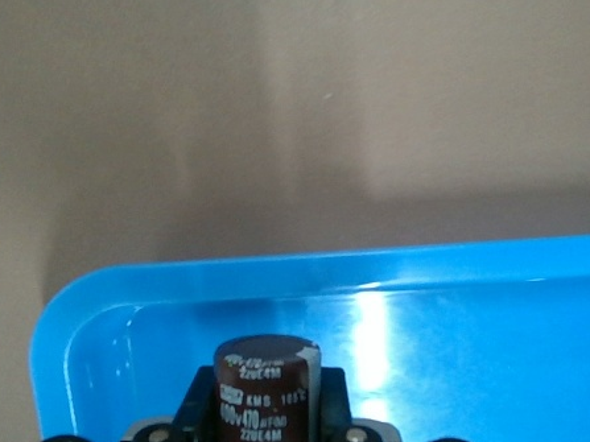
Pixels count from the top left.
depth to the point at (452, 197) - 19.7 centimetres.
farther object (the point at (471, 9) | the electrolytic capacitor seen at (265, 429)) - The point at (471, 9).
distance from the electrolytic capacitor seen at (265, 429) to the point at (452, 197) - 11.5 centimetres.
